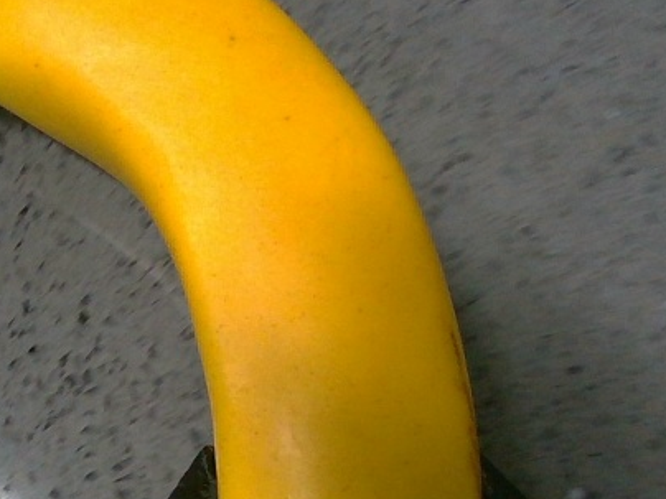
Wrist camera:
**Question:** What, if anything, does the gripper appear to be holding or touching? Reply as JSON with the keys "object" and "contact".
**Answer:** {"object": "banana", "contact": "appears to be between dark gripper tips at the bottom edge, but contact is not clearly visible"}

**Question:** Which of these is closer to the viewer: the spot at (x=164, y=157) or the spot at (x=493, y=433)?
**Answer:** The spot at (x=164, y=157)

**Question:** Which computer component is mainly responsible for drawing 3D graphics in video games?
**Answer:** The graphics processing unit, or GPU, mainly does that job.

**Question:** Looking at this photo, what's the depth of the spot at (x=284, y=376)?
**Answer:** 73 mm

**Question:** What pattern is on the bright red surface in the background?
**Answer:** It's grey, not red, with dark speckles.

**Question:** I'm checking: the yellow banana at (x=289, y=325) further than 110 mm from the camera? True or false?
**Answer:** False

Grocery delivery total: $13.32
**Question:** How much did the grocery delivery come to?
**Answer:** $13.32

**Question:** Report the point-to-point distance between the yellow banana at (x=289, y=325) and the spot at (x=70, y=328).
**Answer:** 63 mm

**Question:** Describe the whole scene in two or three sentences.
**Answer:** A large, curved yellow banana fills much of the view, running from the upper left down to the bottom edge. Behind it is a grey surface with dark speckles. Small dark shapes show at the bottom edge on either side of the banana.

